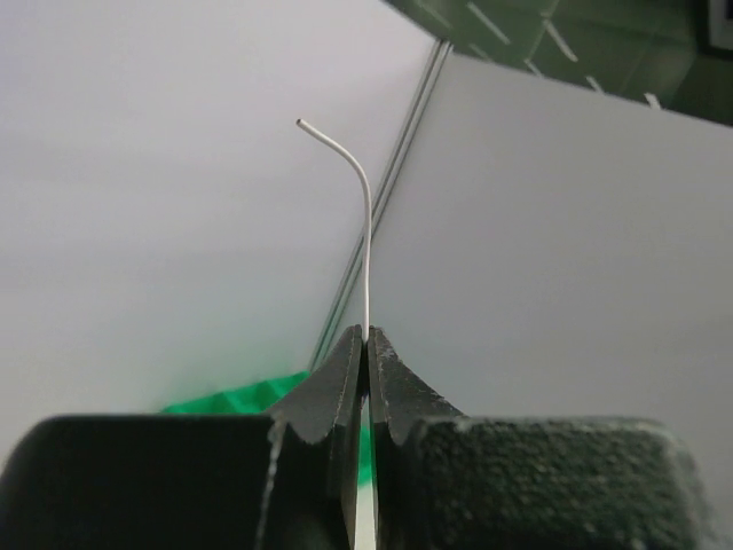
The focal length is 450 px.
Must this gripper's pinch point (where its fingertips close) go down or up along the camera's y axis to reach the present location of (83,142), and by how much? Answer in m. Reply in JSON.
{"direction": "up", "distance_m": 0.202}

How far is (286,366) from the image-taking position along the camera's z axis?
1.20 m

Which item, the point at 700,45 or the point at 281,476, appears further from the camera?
the point at 700,45

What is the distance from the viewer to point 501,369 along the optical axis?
3.082ft

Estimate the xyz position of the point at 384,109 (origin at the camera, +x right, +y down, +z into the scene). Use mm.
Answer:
(32, -371, 964)

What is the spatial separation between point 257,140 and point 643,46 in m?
2.81

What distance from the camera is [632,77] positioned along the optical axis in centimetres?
268.3

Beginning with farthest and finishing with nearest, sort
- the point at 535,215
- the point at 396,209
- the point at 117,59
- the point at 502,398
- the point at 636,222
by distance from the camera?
the point at 396,209 > the point at 502,398 > the point at 535,215 > the point at 636,222 > the point at 117,59

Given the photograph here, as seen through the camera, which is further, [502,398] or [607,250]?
[502,398]

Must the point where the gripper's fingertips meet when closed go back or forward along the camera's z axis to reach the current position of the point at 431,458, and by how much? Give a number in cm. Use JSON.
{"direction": "back", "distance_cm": 11.8}

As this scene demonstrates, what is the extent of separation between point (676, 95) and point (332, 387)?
343.6 centimetres

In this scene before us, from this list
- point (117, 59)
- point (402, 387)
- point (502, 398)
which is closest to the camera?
point (402, 387)

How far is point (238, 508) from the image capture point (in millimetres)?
30

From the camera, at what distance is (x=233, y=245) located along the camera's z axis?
86.5cm

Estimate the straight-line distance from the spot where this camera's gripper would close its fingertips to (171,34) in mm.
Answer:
620

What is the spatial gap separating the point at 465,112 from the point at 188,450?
100.5 centimetres

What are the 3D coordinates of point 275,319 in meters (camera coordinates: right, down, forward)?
(-0.223, 0.087, 1.066)

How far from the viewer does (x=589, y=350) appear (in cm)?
82.3

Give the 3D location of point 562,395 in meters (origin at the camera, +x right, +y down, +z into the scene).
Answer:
(0.373, 0.219, 0.861)

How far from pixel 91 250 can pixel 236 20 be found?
0.40 m

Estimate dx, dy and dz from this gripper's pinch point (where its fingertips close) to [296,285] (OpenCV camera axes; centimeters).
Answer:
(-17.1, -0.9, 91.0)

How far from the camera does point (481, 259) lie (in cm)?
94.8

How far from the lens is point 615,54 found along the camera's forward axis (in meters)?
2.65

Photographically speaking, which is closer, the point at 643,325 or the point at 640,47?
the point at 643,325

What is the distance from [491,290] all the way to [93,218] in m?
0.73

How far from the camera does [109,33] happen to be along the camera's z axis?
544 millimetres

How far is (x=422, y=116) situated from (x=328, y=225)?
1.063 ft
